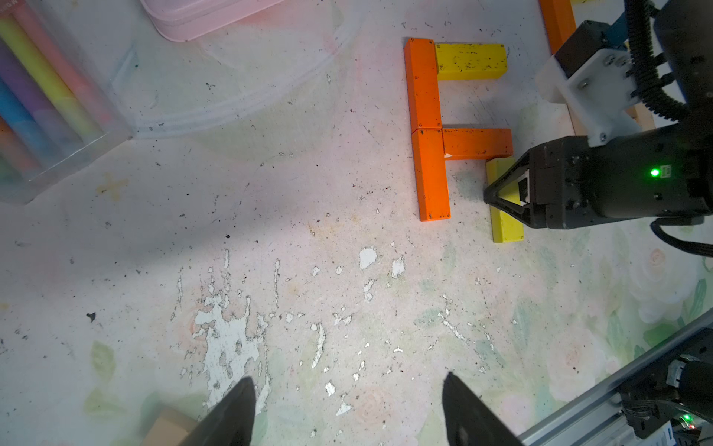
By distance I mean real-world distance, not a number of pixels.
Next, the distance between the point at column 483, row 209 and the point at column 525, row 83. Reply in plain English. Approximately 160 mm.
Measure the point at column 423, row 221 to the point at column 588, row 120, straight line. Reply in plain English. My estimate is 146 mm.
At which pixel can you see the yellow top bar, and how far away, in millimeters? column 471, row 61, 272 mm
